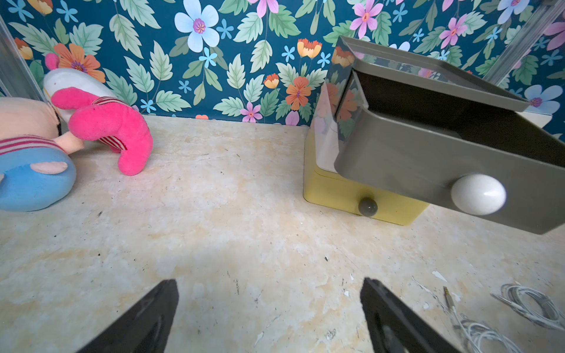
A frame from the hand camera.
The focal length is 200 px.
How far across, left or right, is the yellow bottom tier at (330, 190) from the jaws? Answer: Close to 96 millimeters right.
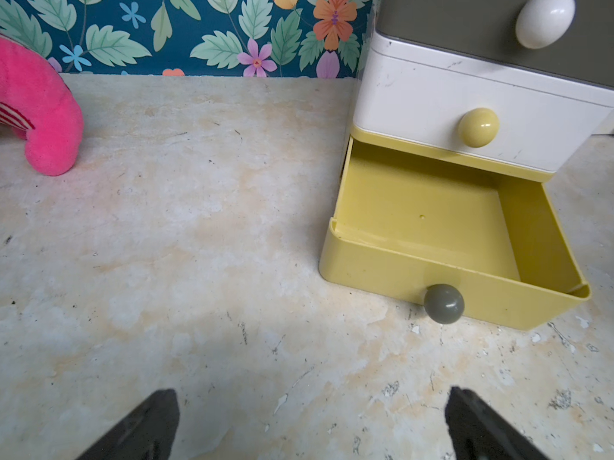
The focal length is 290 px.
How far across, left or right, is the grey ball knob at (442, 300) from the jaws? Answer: Close to 93 millimeters right.
